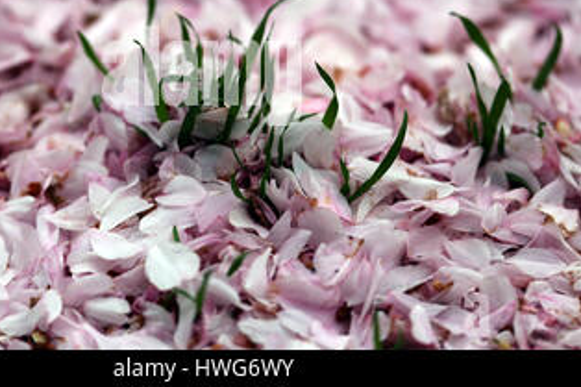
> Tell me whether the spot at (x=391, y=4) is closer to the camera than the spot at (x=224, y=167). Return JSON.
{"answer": false}
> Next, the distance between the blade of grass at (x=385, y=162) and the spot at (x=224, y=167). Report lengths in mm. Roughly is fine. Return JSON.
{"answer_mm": 49}
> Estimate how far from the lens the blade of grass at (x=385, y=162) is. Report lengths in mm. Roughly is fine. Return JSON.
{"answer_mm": 424}
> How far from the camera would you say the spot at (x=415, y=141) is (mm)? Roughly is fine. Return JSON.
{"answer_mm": 451}
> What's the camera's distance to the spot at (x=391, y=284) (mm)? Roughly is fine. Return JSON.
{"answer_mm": 416}
